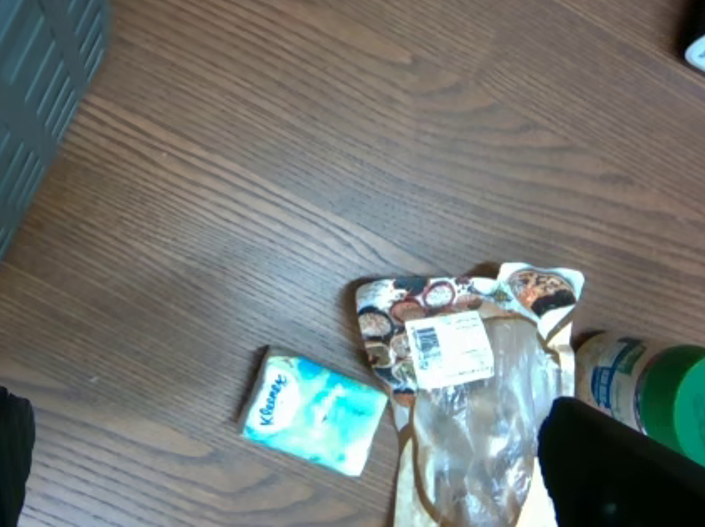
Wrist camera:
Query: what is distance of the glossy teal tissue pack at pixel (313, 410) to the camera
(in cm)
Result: Approximately 31.0 cm
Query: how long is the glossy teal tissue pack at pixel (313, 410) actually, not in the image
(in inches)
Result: Approximately 2.9 in
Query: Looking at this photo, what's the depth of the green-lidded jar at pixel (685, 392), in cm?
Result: Approximately 28.9 cm
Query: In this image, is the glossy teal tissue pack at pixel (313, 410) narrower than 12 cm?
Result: Yep
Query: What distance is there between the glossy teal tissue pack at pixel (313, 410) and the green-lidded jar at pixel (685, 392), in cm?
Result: Approximately 20.0 cm
